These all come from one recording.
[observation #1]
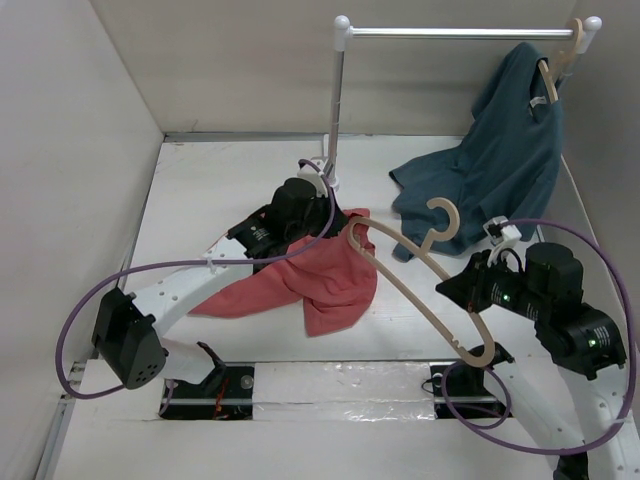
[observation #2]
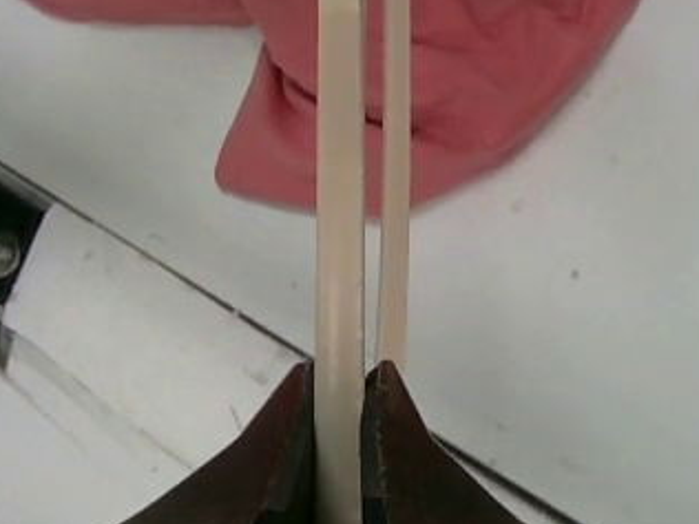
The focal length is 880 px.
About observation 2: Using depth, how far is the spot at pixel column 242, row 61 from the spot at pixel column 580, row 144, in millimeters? 206
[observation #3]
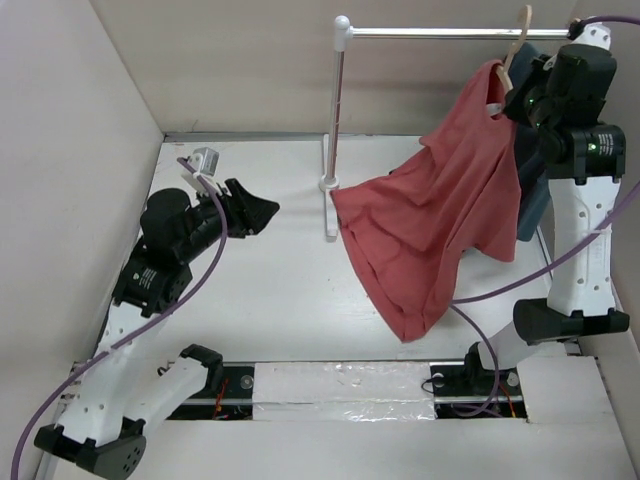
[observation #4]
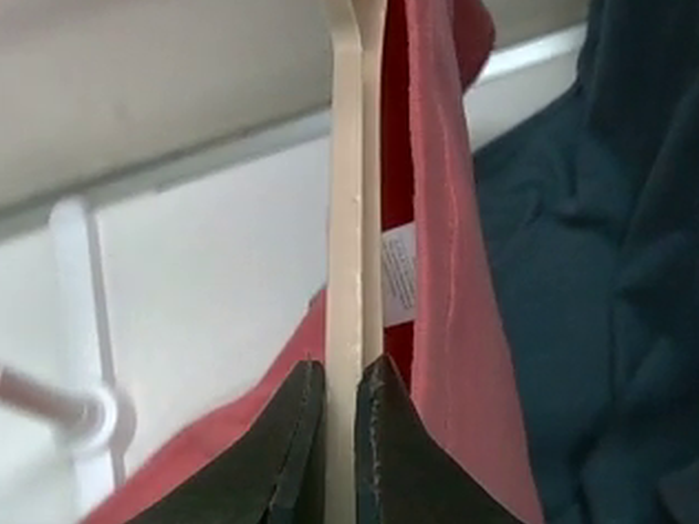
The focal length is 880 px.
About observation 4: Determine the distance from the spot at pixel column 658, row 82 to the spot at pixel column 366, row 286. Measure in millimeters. 414
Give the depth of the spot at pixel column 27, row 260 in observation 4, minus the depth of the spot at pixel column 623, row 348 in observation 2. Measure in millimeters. 368
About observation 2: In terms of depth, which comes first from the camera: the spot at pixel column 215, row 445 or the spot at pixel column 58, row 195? spot at pixel column 215, row 445
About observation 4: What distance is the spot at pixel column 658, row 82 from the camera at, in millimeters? 500
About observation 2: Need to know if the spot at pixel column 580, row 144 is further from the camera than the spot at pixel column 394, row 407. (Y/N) Y.
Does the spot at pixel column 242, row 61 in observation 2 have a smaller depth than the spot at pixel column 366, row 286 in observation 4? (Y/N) N.
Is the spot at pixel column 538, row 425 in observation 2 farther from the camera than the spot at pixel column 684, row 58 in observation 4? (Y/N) N.
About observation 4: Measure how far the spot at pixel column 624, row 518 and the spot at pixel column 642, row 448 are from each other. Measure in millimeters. 44
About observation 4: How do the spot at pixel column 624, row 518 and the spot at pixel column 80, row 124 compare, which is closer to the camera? spot at pixel column 624, row 518
